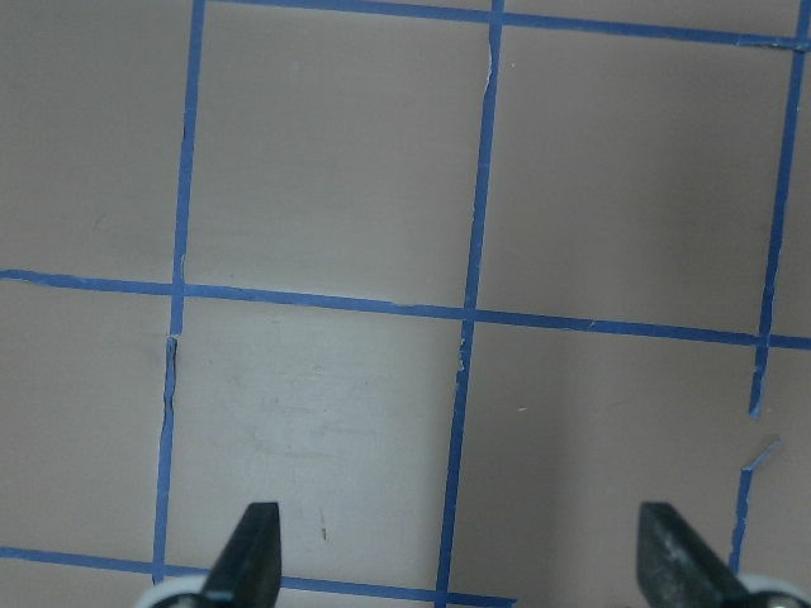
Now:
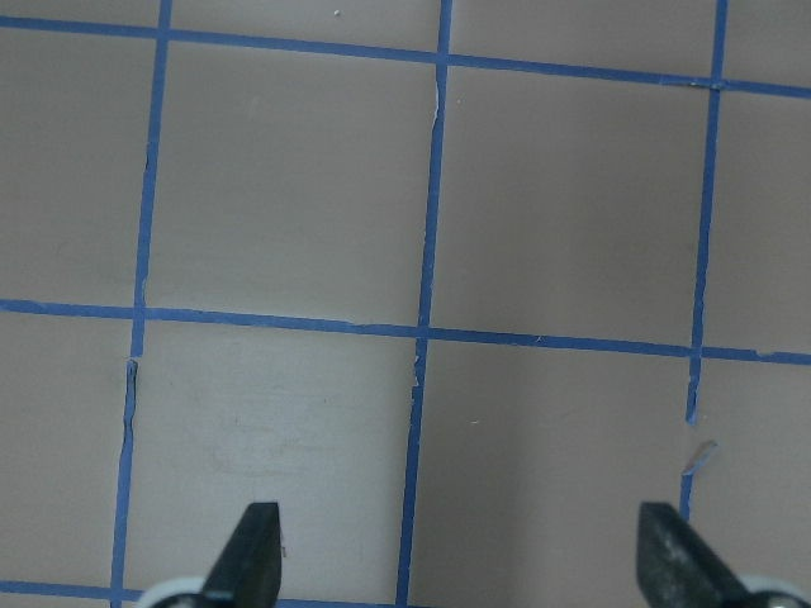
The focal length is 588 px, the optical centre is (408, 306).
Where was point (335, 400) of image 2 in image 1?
[376, 383]
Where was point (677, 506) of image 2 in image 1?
[729, 503]
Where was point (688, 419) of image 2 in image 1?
[751, 412]
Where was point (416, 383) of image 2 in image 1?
[461, 367]
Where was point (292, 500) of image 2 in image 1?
[332, 483]
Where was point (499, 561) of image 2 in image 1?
[544, 551]
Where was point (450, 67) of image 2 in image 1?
[504, 27]
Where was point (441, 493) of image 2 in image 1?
[485, 480]
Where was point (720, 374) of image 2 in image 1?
[789, 364]
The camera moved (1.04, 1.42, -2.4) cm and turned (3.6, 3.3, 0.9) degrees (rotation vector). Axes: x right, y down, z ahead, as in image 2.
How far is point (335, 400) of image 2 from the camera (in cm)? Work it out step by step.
Same point in image 1: (376, 383)
Lens distortion: small
Corrected for the turn = (376, 383) rotated by (-3.6, -3.3, -0.9) degrees = (343, 422)
Parallax in y = 422 - 400 = 22 px
Pixels from centre = 422 - 306 = 116 px
Depth = (focal length · move down - pixels from centre · move ahead) / parallax = (588 · 1.42 - 116 · (-2.4)) / 22 = (834.96 - (-278.4)) / 22 = 1113.36 / 22 = 50.6 cm
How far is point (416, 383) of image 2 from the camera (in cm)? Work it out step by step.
Same point in image 1: (461, 367)
Lens distortion: small
Corrected for the turn = (461, 367) rotated by (-3.6, -3.3, -0.9) degrees = (429, 404)
Parallax in y = 404 - 383 = 21 px
Pixels from centre = 404 - 306 = 98 px
Depth = (focal length · move down - pixels from centre · move ahead) / parallax = (588 · 1.42 - 98 · (-2.4)) / 21 = (834.96 - (-235.2)) / 21 = 1070.16 / 21 = 51.0 cm
